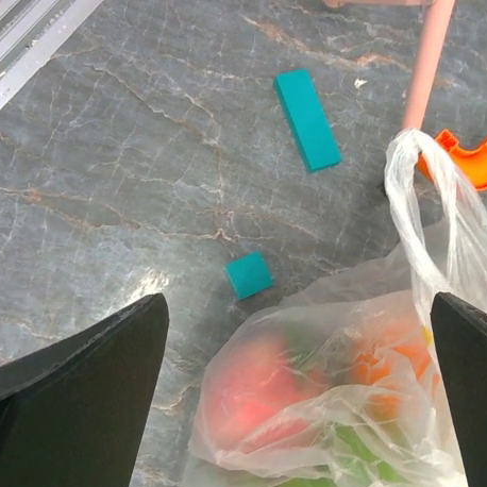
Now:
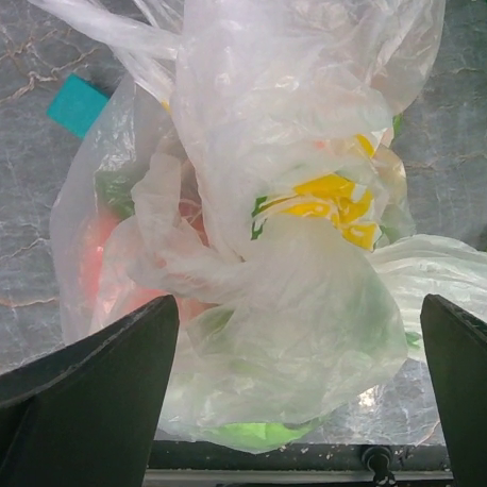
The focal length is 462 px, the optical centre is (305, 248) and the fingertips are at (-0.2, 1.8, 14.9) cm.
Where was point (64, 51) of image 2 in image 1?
[250, 228]
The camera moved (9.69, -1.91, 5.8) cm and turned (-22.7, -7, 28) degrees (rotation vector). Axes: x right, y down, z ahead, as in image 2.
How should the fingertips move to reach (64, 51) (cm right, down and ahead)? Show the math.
Same point in image 1: (250, 228)
Lens distortion: small
With the camera's turn undone = (250, 228) rotated by (22.7, 7, -28) degrees = (253, 58)
Disparity in x = 253 - 64 = 189 px
Pixels from centre = 253 - 305 = -52 px
Depth = (focal length × move right - pixels from centre × move ahead) / disparity = (462 × 9.69 - (-52) × 5.8) / 189 = (4476.78 - (-301.6)) / 189 = 4778.38 / 189 = 25.3 cm
Right of the camera ≈ -13.4 cm
Down from the camera ≈ -10.9 cm
From the fingertips = (right, down, depth) - fingertips = (-13.4, -10.9, 25.3) - (-0.2, 1.8, 14.9) = (-13.2, -12.7, 10.4) cm
Would the fingertips close on that exact spot? no
